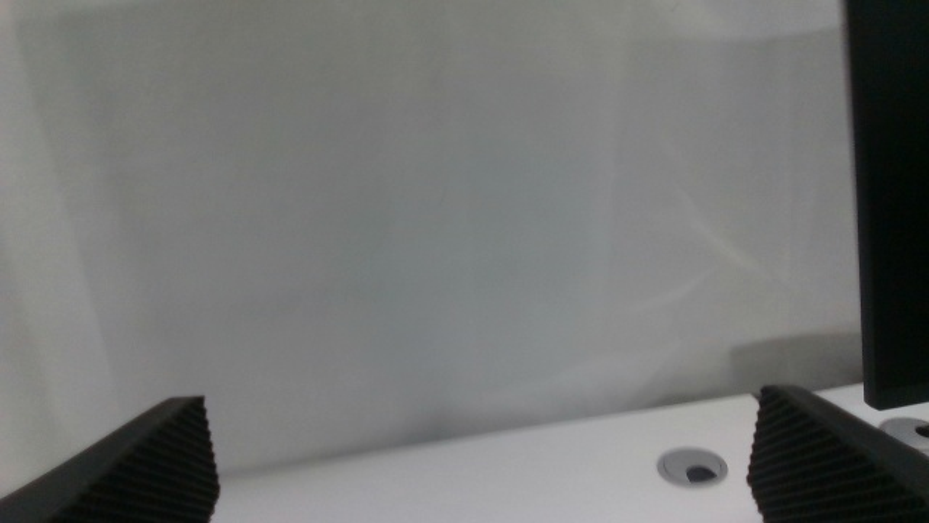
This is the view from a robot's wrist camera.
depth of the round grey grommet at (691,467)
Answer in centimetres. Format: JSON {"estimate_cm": 55.9}
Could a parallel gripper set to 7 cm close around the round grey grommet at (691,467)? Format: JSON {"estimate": true}
